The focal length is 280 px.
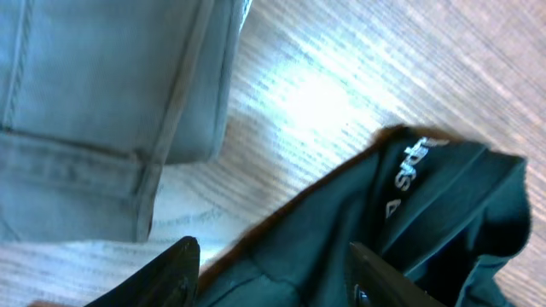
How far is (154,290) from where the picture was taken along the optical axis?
0.06 m

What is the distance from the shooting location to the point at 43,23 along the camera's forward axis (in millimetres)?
114

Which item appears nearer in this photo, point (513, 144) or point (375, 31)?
point (375, 31)

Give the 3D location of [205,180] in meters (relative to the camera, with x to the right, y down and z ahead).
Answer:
(-0.034, 0.013, 0.139)

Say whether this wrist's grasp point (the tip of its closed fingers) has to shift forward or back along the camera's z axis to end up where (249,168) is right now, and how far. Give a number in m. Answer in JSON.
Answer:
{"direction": "forward", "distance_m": 0.046}

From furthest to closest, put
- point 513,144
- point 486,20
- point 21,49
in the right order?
1. point 513,144
2. point 486,20
3. point 21,49

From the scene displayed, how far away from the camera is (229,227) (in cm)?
14.8

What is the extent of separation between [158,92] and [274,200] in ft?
0.26

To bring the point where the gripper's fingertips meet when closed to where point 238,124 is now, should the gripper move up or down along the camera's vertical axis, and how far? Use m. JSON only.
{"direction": "up", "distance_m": 0.048}

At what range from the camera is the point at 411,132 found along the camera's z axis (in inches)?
5.91

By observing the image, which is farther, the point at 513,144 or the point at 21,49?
the point at 513,144

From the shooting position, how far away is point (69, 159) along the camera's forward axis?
126 millimetres

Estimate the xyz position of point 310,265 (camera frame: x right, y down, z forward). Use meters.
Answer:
(0.020, 0.062, 0.153)

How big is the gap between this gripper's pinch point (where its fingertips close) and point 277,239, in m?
0.06

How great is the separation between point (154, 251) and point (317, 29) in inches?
5.46

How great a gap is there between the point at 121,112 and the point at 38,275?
0.313 feet

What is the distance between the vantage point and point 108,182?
129 mm

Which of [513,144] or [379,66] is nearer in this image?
[379,66]

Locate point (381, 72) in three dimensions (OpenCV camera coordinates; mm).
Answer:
(54, -41, 138)

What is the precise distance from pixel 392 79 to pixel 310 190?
0.07m

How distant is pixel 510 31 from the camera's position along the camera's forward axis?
14.3cm

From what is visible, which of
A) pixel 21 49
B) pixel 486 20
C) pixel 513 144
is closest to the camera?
pixel 21 49

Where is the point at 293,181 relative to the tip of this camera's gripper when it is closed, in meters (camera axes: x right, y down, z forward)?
(0.011, -0.019, 0.052)

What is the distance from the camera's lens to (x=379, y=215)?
143mm

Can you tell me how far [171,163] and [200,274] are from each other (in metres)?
0.07

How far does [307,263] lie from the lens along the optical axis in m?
0.15
